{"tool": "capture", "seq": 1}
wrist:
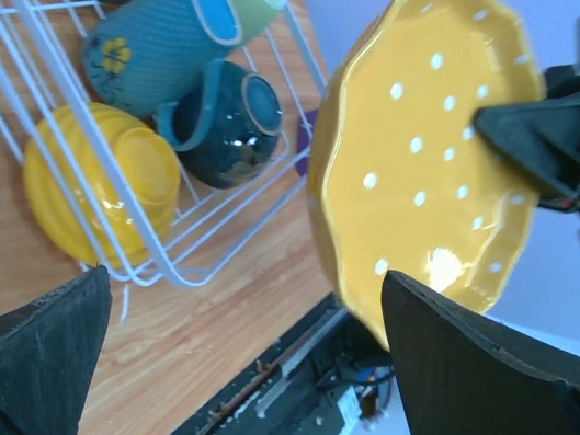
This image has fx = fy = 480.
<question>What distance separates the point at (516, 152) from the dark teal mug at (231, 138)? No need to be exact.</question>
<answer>About 8 inches</answer>
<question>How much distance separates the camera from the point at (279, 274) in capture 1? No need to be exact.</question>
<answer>About 21 inches</answer>
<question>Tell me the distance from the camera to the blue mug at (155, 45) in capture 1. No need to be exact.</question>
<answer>About 13 inches</answer>
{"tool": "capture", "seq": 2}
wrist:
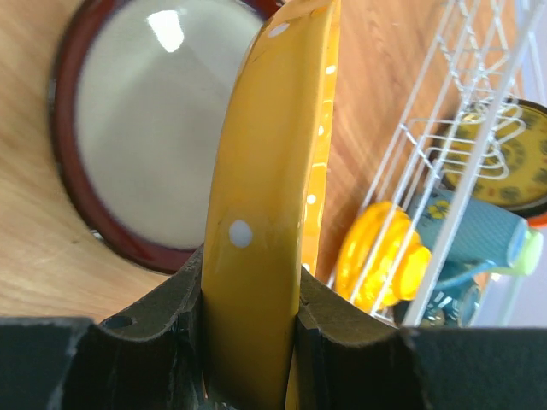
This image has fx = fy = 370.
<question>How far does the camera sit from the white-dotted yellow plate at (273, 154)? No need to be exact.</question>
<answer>About 3 inches</answer>
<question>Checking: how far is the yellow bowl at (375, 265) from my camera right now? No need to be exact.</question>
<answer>About 14 inches</answer>
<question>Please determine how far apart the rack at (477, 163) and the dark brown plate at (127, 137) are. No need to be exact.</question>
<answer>About 11 inches</answer>
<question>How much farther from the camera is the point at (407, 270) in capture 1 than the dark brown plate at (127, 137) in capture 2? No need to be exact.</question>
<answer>2 inches</answer>
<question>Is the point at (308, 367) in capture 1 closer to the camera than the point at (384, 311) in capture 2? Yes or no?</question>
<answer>No</answer>
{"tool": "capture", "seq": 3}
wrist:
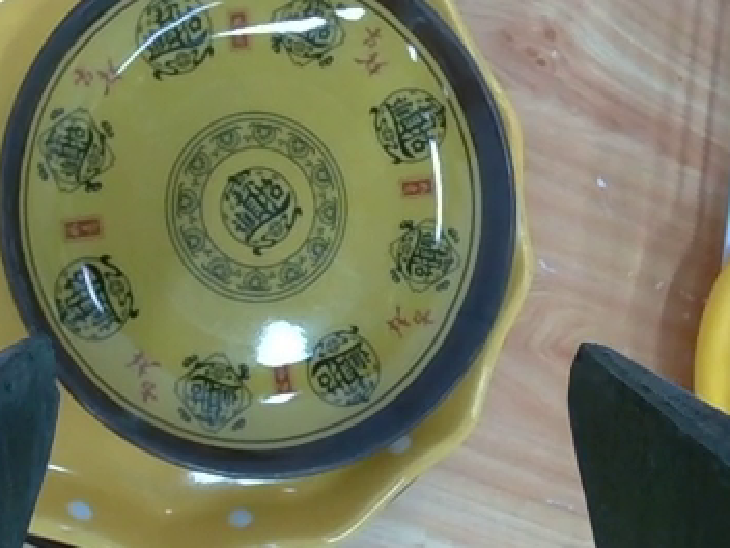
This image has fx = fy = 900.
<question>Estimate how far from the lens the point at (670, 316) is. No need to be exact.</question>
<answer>About 14 inches</answer>
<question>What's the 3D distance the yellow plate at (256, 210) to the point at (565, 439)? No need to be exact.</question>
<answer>About 6 inches</answer>
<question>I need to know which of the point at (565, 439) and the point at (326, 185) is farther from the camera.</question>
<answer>The point at (565, 439)</answer>
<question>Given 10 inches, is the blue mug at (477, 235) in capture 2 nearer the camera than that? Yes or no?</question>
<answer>No</answer>
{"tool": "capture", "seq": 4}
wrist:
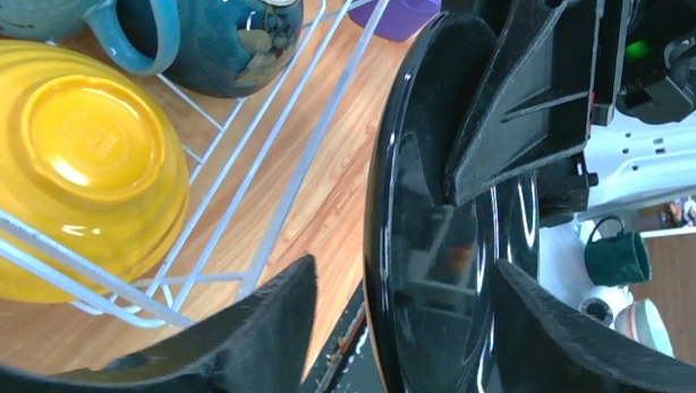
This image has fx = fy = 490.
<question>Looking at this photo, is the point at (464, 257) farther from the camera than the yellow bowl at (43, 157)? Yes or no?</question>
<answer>No</answer>
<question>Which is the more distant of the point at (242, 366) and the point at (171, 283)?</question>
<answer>The point at (171, 283)</answer>
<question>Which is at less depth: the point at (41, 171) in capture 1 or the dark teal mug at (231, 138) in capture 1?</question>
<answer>The point at (41, 171) in capture 1</answer>
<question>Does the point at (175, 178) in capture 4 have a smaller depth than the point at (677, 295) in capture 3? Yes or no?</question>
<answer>Yes</answer>
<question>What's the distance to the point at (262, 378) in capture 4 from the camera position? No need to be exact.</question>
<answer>About 4 inches</answer>
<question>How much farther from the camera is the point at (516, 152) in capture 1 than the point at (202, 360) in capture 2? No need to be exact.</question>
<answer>8 inches</answer>
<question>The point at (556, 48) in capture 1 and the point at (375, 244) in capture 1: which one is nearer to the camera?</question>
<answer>The point at (375, 244) in capture 1</answer>
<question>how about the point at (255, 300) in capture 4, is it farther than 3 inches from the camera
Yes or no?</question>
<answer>Yes</answer>
